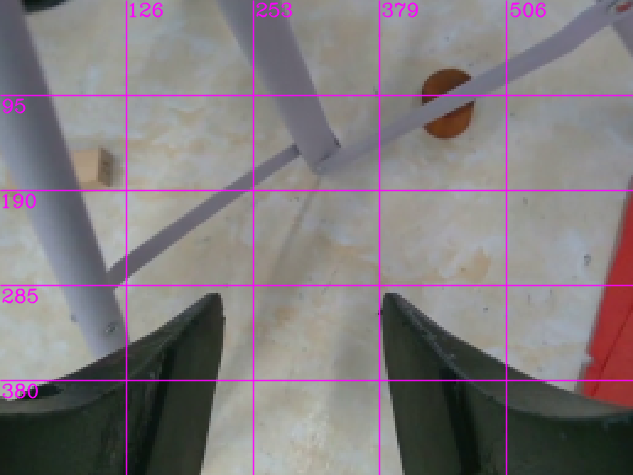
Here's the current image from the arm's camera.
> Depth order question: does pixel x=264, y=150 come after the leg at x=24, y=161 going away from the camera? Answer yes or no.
Yes
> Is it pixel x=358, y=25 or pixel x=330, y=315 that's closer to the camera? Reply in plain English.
Pixel x=330, y=315 is the nearer one.
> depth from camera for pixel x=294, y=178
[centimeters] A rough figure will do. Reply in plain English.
It's roughly 29 cm from the lens.
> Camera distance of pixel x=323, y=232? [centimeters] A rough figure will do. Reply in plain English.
Pixel x=323, y=232 sits about 28 cm away.
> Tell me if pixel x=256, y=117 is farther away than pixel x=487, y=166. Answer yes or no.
Yes
